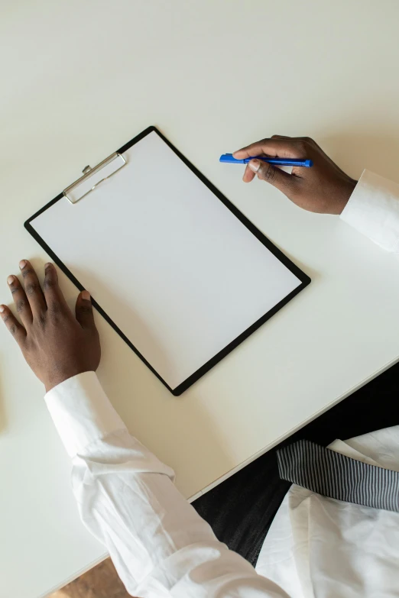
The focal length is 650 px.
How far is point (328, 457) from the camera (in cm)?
95.4
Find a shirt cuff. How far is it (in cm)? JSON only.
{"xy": [82, 412], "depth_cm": 81.4}
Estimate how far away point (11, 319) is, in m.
0.883
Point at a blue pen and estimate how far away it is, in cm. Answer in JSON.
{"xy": [268, 160], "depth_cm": 90.1}
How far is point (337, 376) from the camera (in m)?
0.846
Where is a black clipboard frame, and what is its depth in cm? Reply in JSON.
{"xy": [239, 215], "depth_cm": 90.8}
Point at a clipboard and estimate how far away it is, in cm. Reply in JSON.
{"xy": [167, 257], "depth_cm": 88.7}
